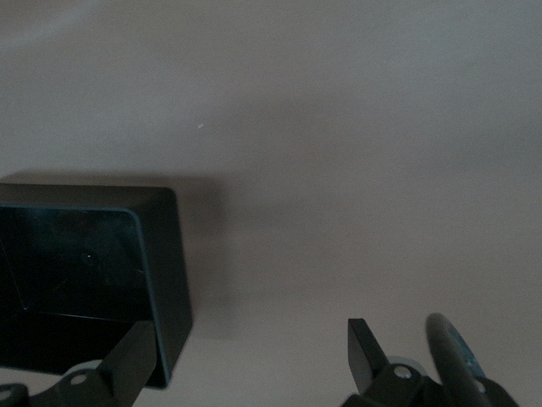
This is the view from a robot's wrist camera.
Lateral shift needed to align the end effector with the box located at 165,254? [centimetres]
left by 11.3

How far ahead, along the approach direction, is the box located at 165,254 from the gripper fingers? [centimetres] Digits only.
21.8

